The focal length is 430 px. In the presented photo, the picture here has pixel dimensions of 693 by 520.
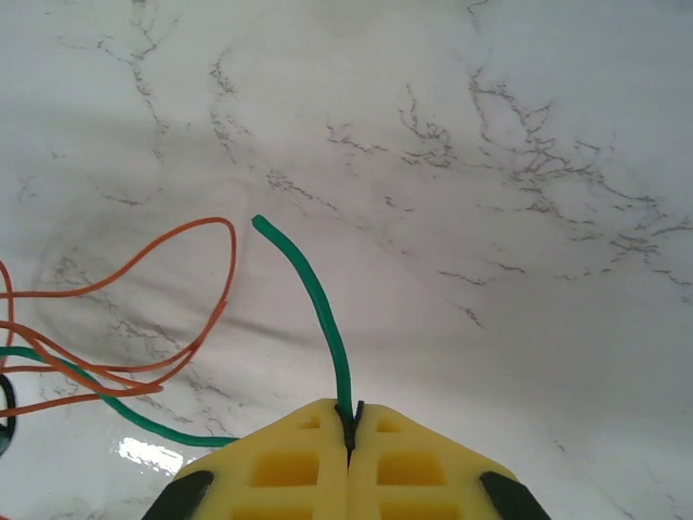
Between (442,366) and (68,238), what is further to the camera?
(68,238)

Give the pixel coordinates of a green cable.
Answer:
(324, 314)

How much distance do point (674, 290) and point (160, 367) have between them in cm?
18.4

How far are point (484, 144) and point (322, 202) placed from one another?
6.2 cm

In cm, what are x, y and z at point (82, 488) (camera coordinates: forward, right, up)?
(16.6, -10.3, -8.8)

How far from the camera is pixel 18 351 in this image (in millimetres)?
170

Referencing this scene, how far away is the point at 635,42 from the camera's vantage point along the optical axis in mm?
148

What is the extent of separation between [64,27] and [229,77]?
82 mm

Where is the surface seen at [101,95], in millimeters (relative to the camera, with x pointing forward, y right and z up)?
(179, -104, 71)

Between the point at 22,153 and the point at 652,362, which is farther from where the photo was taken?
the point at 22,153

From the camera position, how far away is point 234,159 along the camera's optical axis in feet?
0.548

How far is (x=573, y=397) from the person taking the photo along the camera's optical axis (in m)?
0.142

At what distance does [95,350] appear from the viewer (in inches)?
6.67

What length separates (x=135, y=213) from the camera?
0.563 feet

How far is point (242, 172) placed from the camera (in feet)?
0.545

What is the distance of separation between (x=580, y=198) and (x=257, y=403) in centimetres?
13.6

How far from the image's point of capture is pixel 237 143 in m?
0.167

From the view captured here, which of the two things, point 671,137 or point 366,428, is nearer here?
point 366,428
